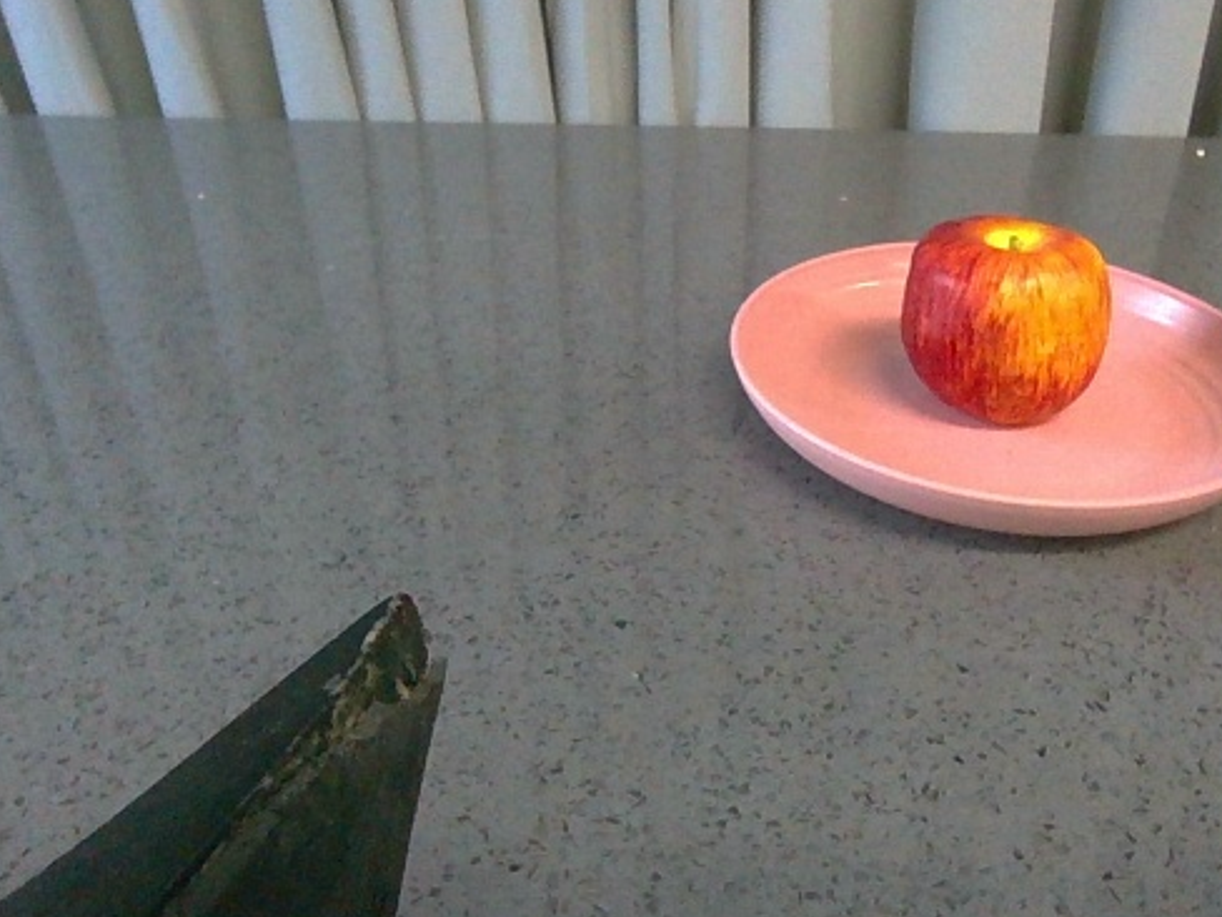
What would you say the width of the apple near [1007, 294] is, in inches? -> 2.7 in
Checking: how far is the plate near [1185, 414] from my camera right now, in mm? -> 354 mm
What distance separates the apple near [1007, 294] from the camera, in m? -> 0.317 m
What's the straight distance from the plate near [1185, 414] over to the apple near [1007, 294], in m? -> 0.091 m
